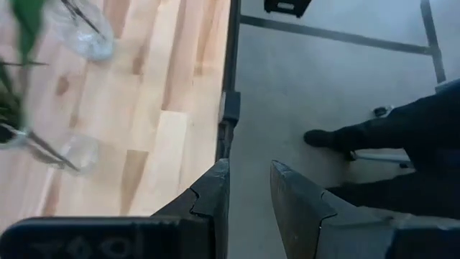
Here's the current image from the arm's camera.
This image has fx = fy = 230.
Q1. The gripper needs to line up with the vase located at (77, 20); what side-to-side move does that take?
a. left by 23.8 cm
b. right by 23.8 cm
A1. a. left by 23.8 cm

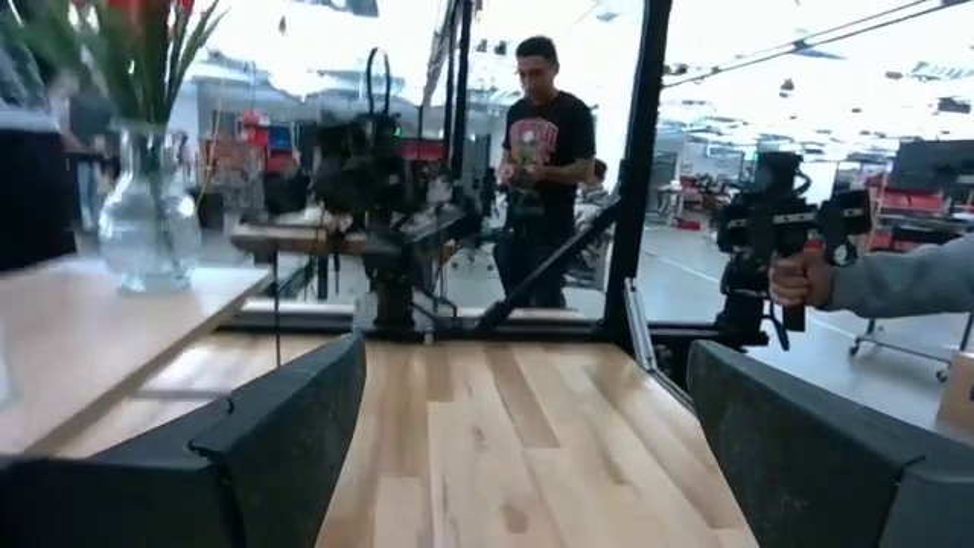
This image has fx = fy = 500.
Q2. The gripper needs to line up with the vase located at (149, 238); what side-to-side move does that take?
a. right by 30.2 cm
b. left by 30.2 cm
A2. b. left by 30.2 cm

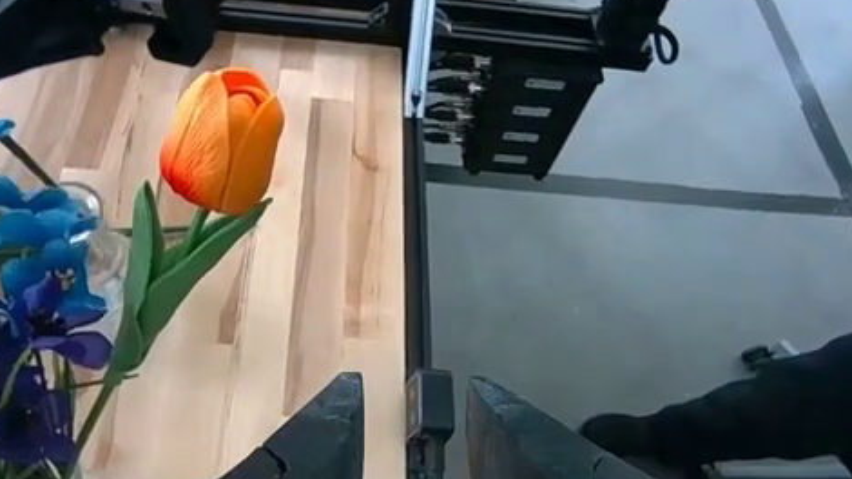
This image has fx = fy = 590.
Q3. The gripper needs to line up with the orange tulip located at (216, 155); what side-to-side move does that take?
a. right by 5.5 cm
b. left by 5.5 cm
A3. b. left by 5.5 cm

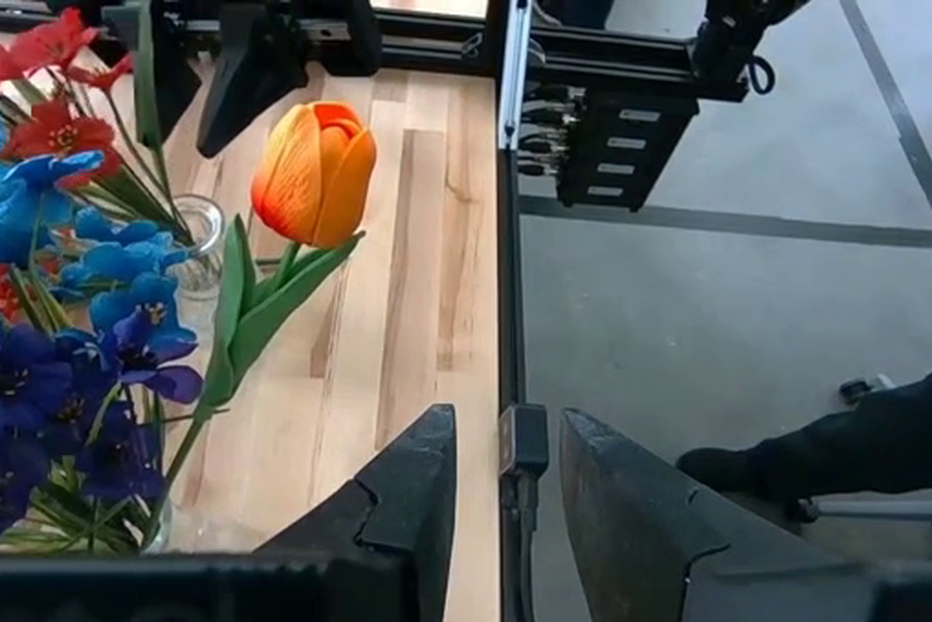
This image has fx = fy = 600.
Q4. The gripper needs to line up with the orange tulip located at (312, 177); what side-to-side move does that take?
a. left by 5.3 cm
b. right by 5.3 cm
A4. a. left by 5.3 cm

